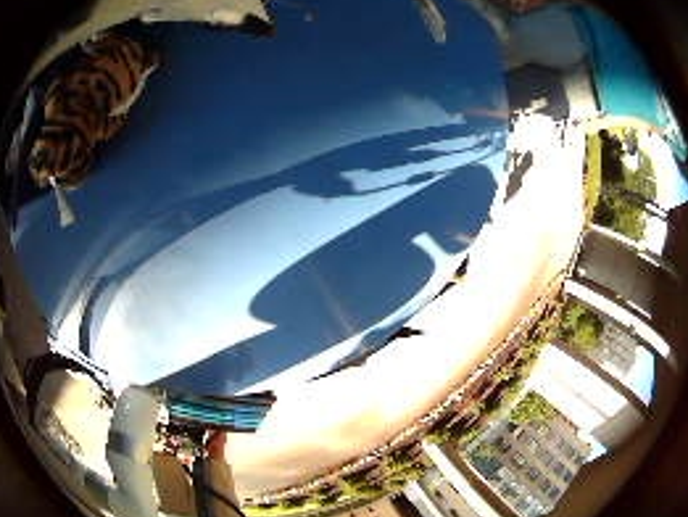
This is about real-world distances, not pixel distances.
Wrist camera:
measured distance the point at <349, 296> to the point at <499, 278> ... 112.7in
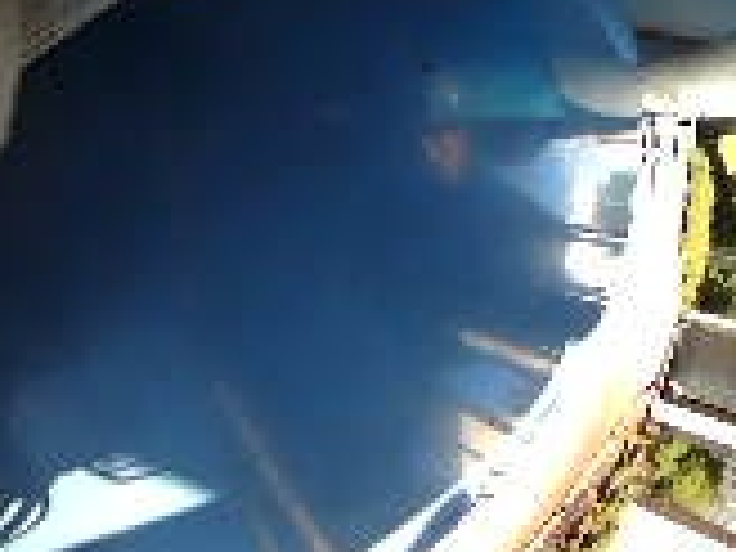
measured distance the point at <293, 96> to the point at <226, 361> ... 3.1in
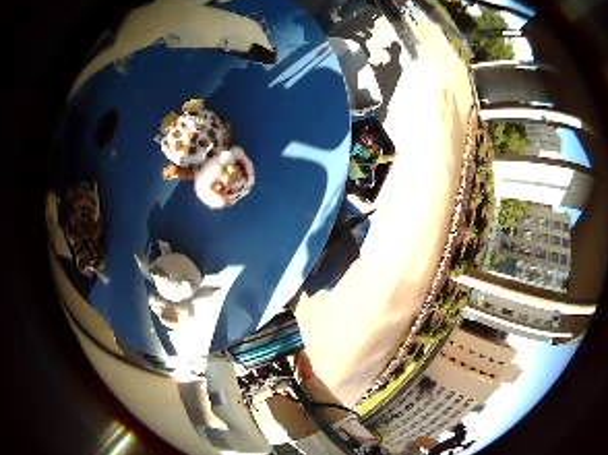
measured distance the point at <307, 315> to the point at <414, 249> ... 72.4in
